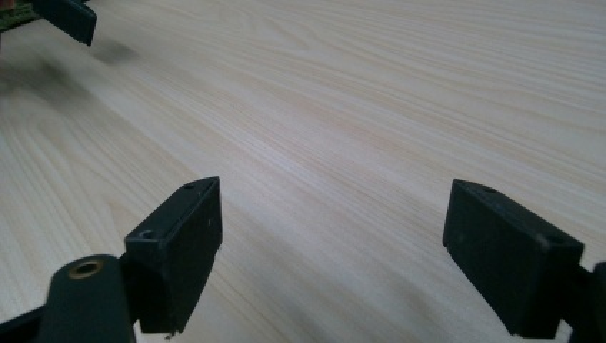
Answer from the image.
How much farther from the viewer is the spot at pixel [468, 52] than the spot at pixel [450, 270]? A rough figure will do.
0.10 m
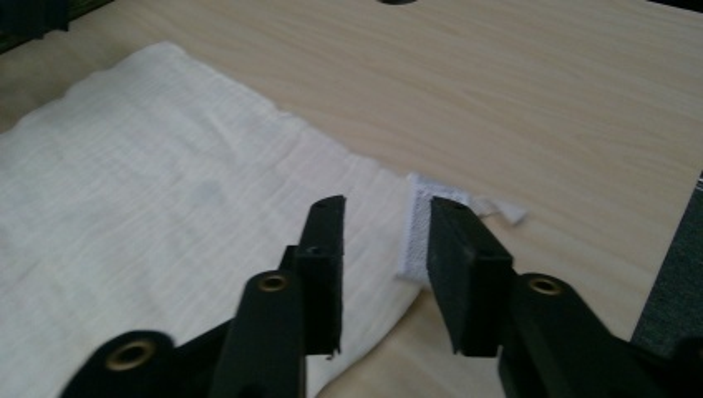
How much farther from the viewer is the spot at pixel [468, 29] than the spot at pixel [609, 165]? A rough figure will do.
0.09 m
